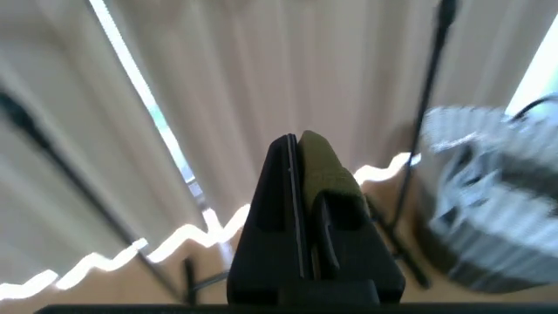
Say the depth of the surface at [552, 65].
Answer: 1046 millimeters from the camera.
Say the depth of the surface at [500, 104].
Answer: 1183 millimeters from the camera.
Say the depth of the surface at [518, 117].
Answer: 767 millimeters from the camera.
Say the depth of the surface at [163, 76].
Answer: 720 millimeters from the camera.
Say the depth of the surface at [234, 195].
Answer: 1096 millimeters from the camera.
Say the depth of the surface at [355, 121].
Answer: 985 millimeters from the camera.
